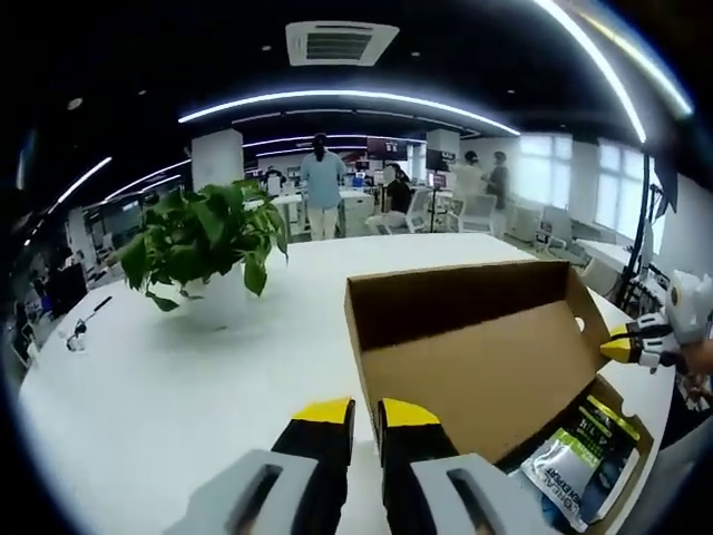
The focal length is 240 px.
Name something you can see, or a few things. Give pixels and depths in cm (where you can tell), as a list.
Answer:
- brown corrugated cardboard shoe box [490, 373]: 16.8 cm
- white round pot [222, 301]: 39.3 cm
- white round table [167, 390]

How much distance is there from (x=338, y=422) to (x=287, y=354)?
31.1 cm

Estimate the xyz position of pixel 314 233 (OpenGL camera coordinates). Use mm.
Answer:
(-638, 694, -2725)

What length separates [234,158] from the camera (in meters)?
4.05

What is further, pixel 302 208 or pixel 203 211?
pixel 302 208

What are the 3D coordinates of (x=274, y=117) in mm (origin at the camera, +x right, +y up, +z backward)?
(-2022, 3769, -3770)

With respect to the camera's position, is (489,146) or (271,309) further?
(489,146)

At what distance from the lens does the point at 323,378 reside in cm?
32.5

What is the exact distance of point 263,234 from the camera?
0.42 metres

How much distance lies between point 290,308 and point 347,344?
0.18 meters

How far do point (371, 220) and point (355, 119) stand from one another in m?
3.62

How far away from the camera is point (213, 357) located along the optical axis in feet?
1.12

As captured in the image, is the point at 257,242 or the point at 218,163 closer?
the point at 257,242

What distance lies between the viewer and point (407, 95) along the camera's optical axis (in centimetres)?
291.9

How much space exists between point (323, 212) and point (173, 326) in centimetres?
240.3

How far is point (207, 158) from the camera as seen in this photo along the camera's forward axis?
3640 millimetres

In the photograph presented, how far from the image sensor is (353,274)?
2.124ft

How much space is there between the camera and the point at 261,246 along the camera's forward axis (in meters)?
0.41
